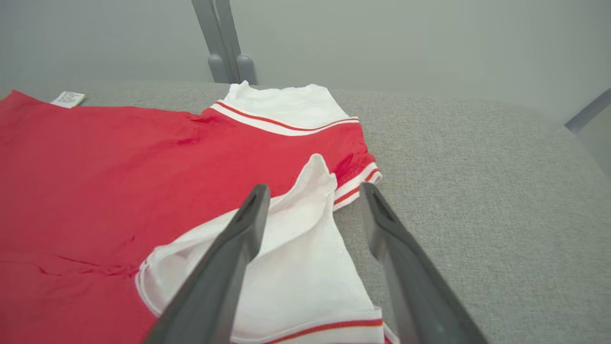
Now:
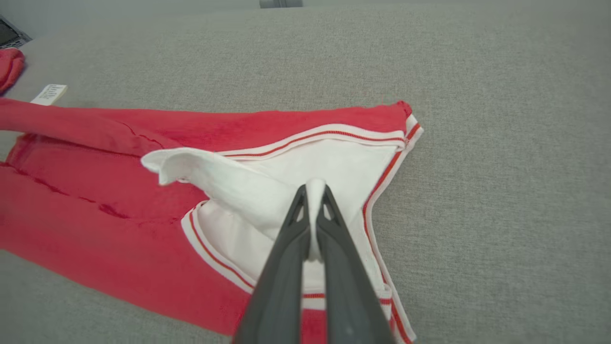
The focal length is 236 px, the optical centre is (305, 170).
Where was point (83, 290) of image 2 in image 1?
out of view
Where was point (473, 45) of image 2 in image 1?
[421, 150]
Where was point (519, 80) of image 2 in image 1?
[467, 192]
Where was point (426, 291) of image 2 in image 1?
out of view
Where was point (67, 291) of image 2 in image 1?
out of view
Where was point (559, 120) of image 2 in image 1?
[509, 238]
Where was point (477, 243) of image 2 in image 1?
out of view
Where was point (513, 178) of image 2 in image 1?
[475, 318]
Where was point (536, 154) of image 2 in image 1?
[494, 284]
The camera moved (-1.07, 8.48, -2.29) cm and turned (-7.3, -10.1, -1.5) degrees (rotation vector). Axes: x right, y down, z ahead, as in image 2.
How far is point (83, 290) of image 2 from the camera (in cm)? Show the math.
In image 1: out of view, so can't triangulate
Estimated depth ≈ 18.3 cm
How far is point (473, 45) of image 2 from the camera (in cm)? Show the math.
In image 1: (421, 150)
Lens distortion: small
With the camera's turn undone = (421, 150) rotated by (7.3, 10.1, 1.5) degrees = (482, 119)
Shift in y = 119 − 45 = 74 px
Pixels from centre = 119 − 170 = -51 px
Depth = (focal length × move down − pixels from centre × move ahead) ÷ shift = (236 × 8.48 − (-51) × (-2.29)) ÷ 74 = (2001.28 − 116.79) ÷ 74 = 1884.49 ÷ 74 = 25.5 cm
